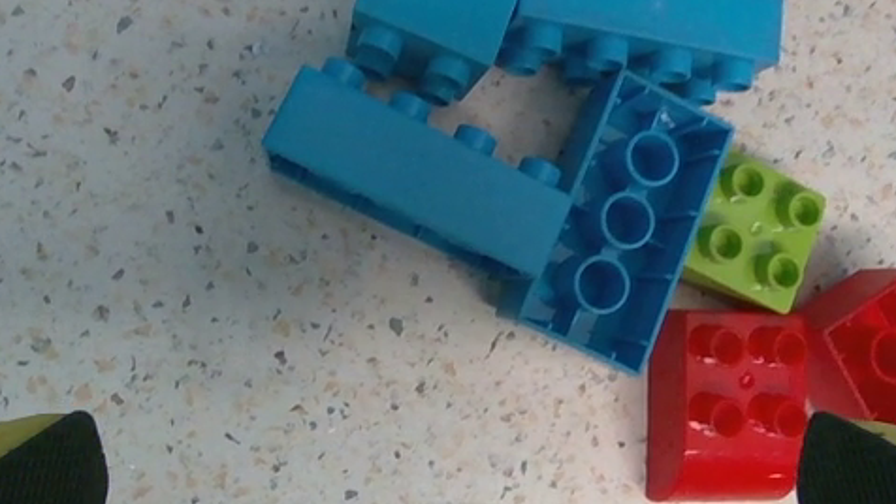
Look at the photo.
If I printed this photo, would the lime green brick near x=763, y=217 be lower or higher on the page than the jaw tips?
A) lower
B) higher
B) higher
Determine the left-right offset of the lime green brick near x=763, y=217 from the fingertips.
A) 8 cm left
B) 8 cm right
B) 8 cm right
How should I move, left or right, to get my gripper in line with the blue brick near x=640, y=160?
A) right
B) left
A) right
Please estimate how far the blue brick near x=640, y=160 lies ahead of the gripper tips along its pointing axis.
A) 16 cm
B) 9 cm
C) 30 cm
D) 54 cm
B) 9 cm
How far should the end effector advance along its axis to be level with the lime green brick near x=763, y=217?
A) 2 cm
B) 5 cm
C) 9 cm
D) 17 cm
C) 9 cm
